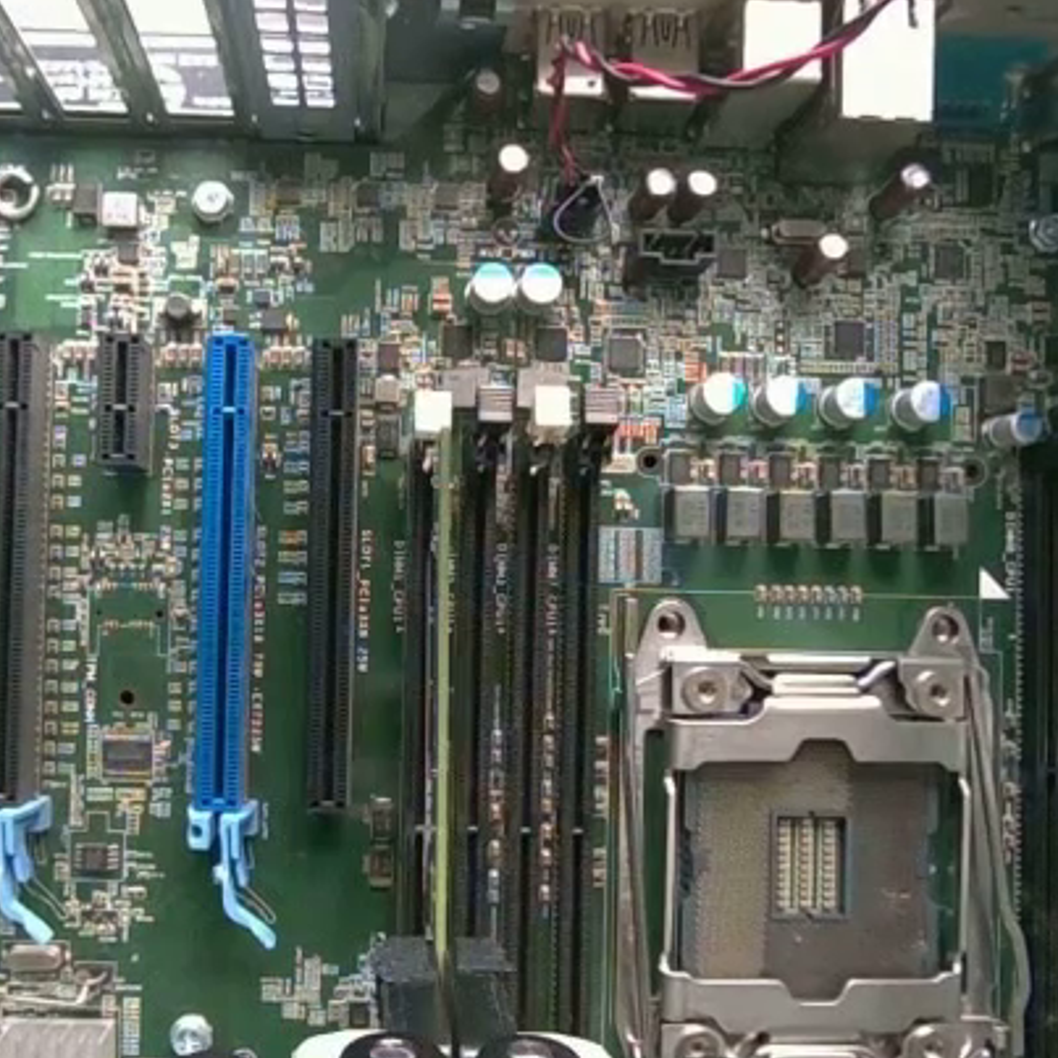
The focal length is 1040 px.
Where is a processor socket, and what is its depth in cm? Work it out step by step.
Pixel: (809, 851)
Edges: (622, 856), (1000, 868)
Size in pixels = √((1000 − 622)² + (868 − 856)²) = 378 px
True size ≈ 7.7 cm
Distance = focal length × true size / size in pixels = 1040 × 7.7 / 378 = 21.2 cm
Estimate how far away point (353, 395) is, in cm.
20.2
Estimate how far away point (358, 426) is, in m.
0.203
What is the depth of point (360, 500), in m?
0.208
